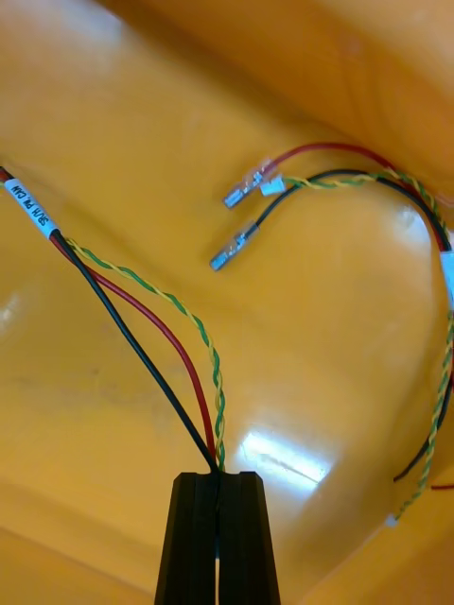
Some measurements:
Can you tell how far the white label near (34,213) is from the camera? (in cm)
13.6 centimetres
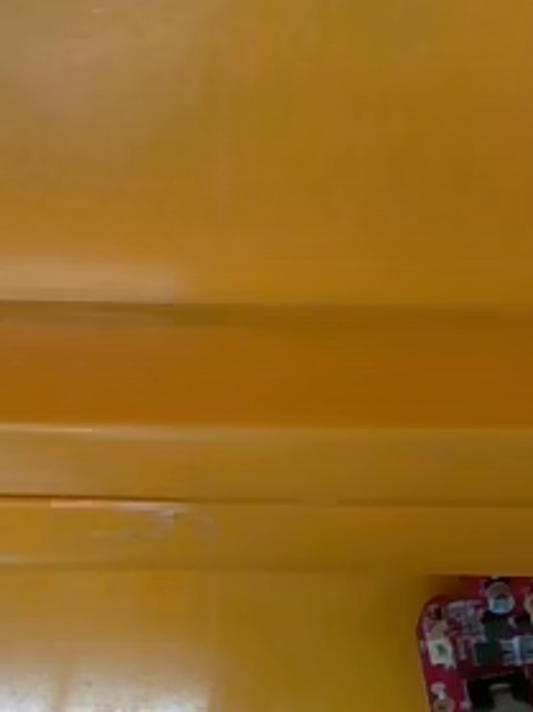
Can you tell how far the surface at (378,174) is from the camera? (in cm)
23.2 centimetres
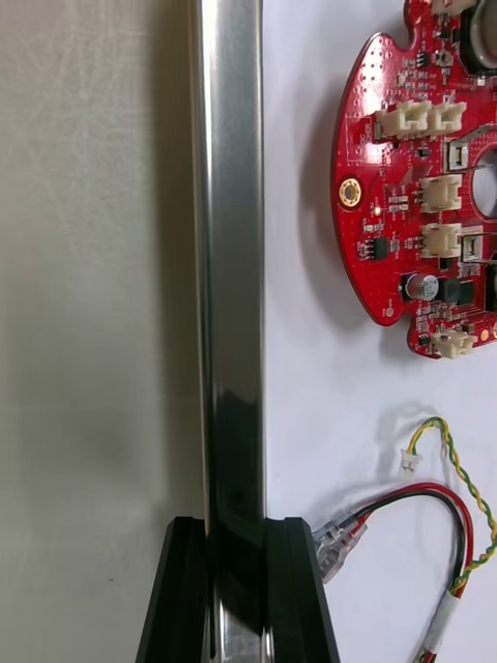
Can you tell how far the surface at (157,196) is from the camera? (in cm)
9.5 centimetres
